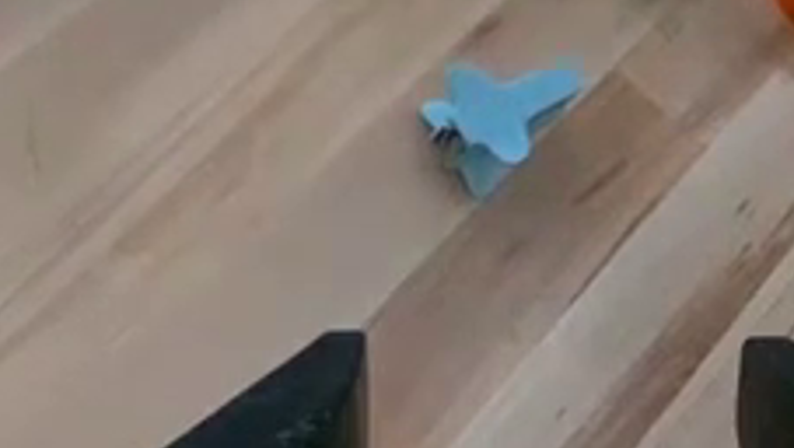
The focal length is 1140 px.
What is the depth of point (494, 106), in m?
0.360
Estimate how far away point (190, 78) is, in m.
0.365
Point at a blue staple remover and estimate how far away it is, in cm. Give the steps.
Position in the image: (494, 110)
Edge pixels: (448, 73), (530, 138)
Size in pixels = √((530 - 448)² + (138 - 73)²) = 105 px
Physical size ≈ 3.4 cm
Depth = focal length × physical size / size in pixels = 1140 × 3.4 / 105 = 36.9 cm
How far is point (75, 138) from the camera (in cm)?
34.9
